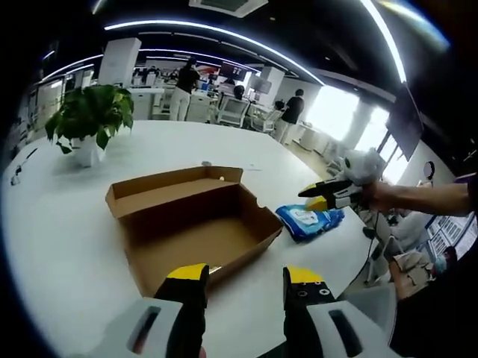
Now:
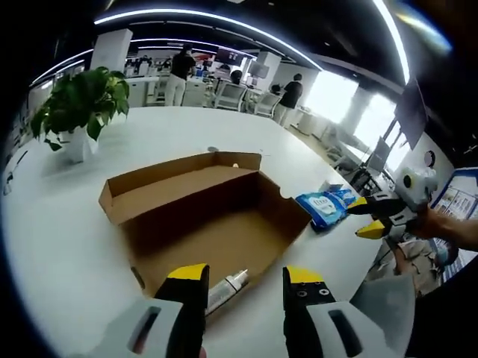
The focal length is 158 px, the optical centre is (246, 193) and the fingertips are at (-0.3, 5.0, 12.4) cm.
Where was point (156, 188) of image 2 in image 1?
[153, 194]
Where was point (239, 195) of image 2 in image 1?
[222, 204]
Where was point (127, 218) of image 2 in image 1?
[126, 213]
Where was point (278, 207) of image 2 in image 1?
[255, 215]
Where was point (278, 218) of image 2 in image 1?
[255, 225]
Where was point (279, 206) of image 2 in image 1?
[257, 215]
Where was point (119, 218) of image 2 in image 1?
[119, 213]
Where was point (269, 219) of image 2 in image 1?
[249, 226]
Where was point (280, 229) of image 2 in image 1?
[256, 235]
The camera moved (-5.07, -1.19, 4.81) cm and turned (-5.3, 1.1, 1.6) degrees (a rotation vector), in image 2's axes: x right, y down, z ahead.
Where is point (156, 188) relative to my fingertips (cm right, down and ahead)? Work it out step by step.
In image 1: (153, 194)
Lens distortion: too large to triangulate
Depth ~ 27.3 cm
Right of the camera ~ -17.5 cm
Down from the camera ~ -0.9 cm
From the fingertips = (right, down, depth) - fingertips = (-17.5, -0.9, 27.3) - (-0.3, 5.0, 12.4) = (-17.2, -5.9, 14.9) cm
Would closing now pinch that exact spot? no
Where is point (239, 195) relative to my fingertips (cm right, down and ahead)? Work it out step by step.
In image 1: (222, 204)
Lens distortion: small
Without the rotation = (222, 204) rotated by (5.3, -1.1, -1.6) degrees = (219, 190)
Shift in x = 219 - 239 = -20 px
Pixels from centre = 219 - 246 = -27 px
Depth = (focal length * move right - pixels from centre * move ahead) / shift = (158 * (-5.07) - (-27) * 4.81) / (-20) = (-801.06 - (-129.87)) / (-20) = -671.19 / (-20) = 33.6 cm
Right of the camera ~ -1.4 cm
Down from the camera ~ 0.6 cm
From the fingertips = (right, down, depth) - fingertips = (-1.4, 0.6, 33.6) - (-0.3, 5.0, 12.4) = (-1.1, -4.4, 21.2) cm
Would closing now pinch that exact spot? no
